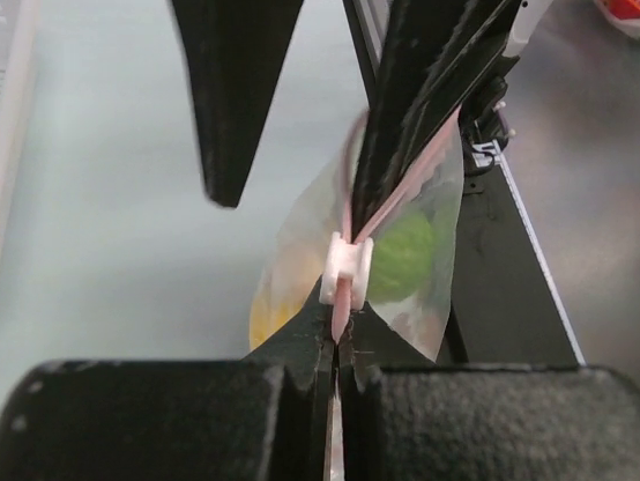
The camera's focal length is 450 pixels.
Which is nearer to us in this shot, pixel (612, 305) or pixel (498, 476)?
=> pixel (498, 476)
So which is further, pixel (231, 116) or pixel (187, 217)?
=> pixel (187, 217)
What's the distance from my viewpoint to pixel (87, 235)? In cm, please. Number only.
=> 42.5
How much is the distance from pixel (231, 116) to pixel (612, 305)? In cm, please. Number only.
=> 53.0
what is distance between pixel (498, 476) and pixel (97, 0)
In cm, please. Number only.
=> 67.5
From the camera's point of view, which is nearer: pixel (97, 0) or pixel (116, 189)?
=> pixel (116, 189)
Any idea how far pixel (87, 235) is from pixel (116, 189)? In cm, please. Number only.
=> 5.5
